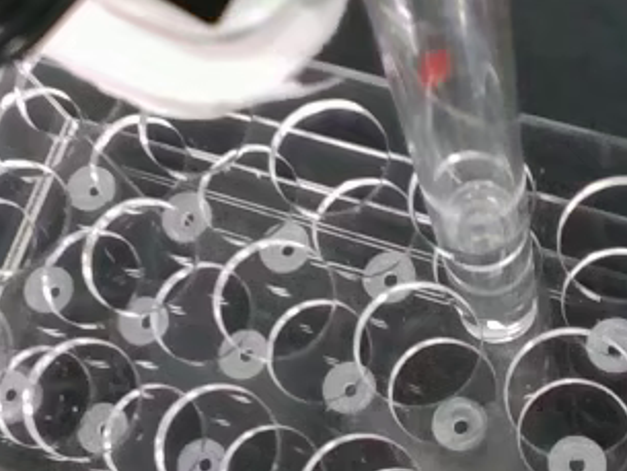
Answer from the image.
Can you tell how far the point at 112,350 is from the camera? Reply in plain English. I'd estimate 26.9 cm.
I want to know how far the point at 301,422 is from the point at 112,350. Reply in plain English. Around 4.5 cm, point to point.
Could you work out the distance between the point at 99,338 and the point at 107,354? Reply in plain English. They're about 0.4 cm apart.
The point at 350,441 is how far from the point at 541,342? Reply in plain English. That's roughly 4.3 cm.
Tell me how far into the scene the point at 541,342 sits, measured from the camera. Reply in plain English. Approximately 25.0 cm.
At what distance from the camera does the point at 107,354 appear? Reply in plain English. About 26.9 cm from the camera.
